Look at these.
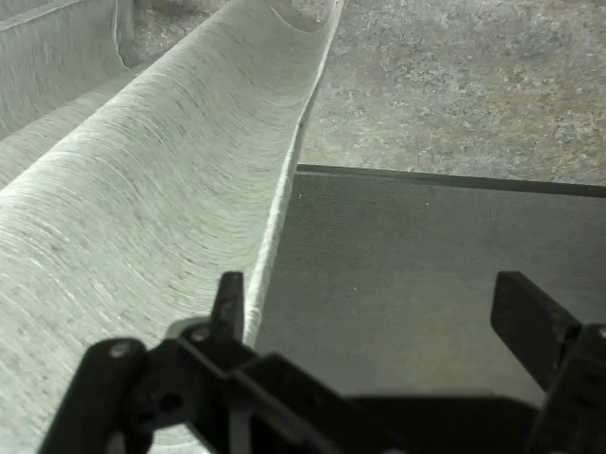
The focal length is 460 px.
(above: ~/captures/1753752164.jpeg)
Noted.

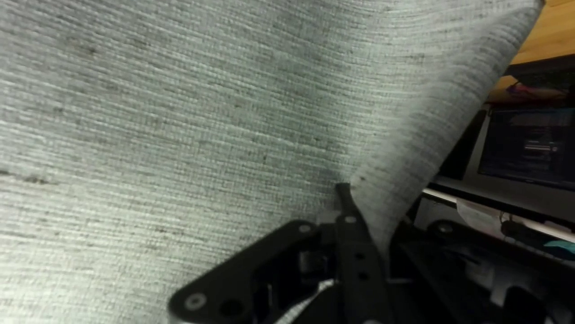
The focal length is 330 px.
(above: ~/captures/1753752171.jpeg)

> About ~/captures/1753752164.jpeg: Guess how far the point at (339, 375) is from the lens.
roughly 7.1 ft
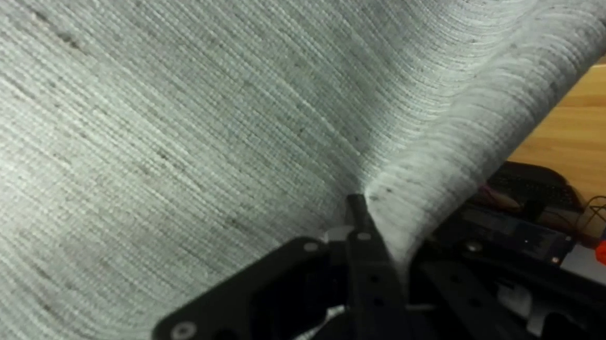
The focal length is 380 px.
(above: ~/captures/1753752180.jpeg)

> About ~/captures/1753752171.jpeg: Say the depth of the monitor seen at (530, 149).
roughly 4.3 ft
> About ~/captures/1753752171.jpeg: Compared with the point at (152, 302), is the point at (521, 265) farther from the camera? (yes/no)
no
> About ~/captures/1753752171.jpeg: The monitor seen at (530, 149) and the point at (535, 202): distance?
roughly 0.7 ft
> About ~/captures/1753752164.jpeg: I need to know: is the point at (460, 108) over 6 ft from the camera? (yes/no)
no
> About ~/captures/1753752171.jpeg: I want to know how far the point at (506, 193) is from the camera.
roughly 4.5 ft
